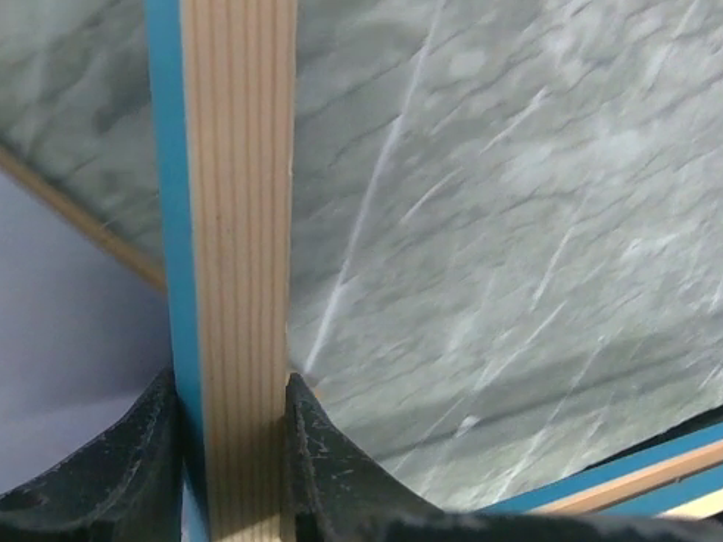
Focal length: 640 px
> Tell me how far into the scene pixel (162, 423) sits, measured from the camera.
10.2 centimeters
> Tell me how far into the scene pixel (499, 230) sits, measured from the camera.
18.3 centimeters
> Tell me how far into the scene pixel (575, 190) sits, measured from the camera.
19.1 centimeters
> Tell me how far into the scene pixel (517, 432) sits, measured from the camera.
25.5 centimeters
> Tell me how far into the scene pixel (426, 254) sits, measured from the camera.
17.3 centimeters
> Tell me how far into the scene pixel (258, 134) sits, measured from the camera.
9.2 centimeters
